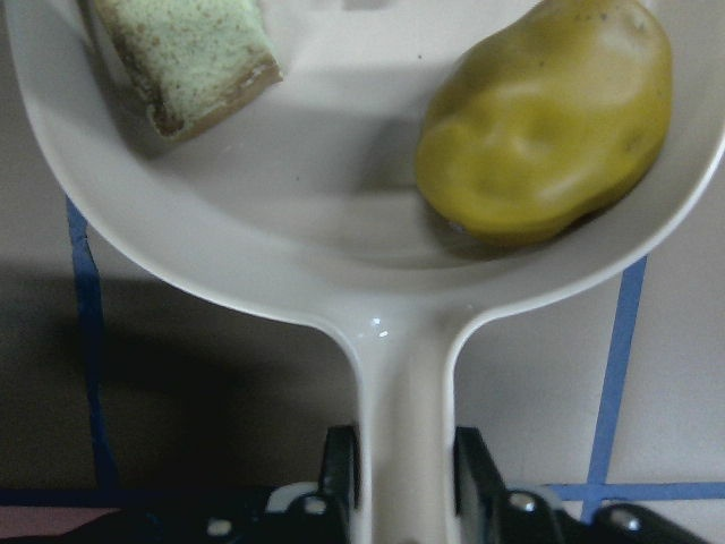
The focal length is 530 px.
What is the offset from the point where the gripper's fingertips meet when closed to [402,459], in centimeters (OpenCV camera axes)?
(-0.2, -0.7, -1.8)

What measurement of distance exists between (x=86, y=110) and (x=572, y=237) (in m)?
0.157

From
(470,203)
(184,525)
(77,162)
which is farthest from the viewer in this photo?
(470,203)

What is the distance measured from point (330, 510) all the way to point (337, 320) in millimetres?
54

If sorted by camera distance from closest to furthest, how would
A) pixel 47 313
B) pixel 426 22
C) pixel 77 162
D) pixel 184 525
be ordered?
pixel 184 525 < pixel 77 162 < pixel 426 22 < pixel 47 313

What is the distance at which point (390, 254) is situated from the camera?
0.198m

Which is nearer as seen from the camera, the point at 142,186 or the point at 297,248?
the point at 142,186

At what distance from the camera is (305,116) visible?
195mm

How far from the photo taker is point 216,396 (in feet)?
0.791

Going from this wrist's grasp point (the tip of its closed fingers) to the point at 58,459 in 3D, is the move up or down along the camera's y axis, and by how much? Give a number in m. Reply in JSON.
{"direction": "down", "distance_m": 0.030}

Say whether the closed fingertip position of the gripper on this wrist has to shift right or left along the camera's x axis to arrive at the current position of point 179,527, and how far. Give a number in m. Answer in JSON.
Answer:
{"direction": "left", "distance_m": 0.049}

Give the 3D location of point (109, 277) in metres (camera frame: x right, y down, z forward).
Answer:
(-0.109, 0.002, 0.225)

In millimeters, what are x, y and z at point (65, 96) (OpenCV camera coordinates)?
(-88, -52, 154)

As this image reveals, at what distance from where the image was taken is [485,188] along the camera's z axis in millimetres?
163

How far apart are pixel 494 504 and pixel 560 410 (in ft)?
0.505

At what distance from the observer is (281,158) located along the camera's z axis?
0.196 m

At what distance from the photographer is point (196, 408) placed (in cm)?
24.2

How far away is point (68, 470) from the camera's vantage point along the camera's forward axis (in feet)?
0.809

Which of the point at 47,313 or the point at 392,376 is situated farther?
the point at 47,313

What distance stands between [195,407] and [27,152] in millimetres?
128

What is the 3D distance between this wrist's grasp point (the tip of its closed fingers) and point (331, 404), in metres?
0.089

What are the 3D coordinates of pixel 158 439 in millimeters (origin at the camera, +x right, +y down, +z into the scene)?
(-96, 78, 245)

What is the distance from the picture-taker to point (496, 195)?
0.163 metres

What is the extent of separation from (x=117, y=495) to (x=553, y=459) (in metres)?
0.212

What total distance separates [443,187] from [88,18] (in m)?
0.128

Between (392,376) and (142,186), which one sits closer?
(392,376)

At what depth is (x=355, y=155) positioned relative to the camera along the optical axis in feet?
0.650
